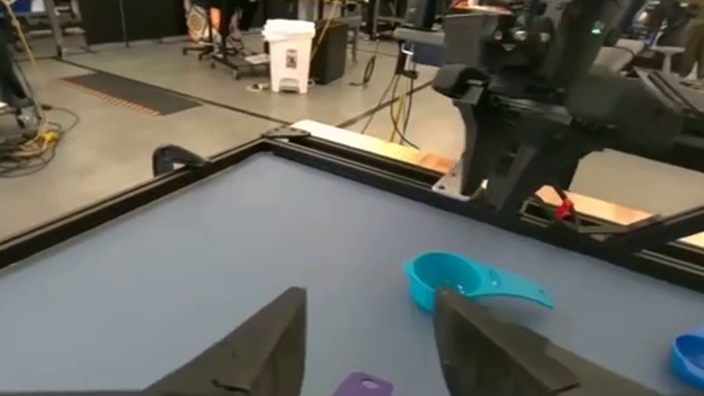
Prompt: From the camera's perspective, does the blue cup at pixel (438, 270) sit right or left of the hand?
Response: Right.

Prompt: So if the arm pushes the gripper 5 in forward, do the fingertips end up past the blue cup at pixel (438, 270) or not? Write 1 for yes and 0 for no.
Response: 0

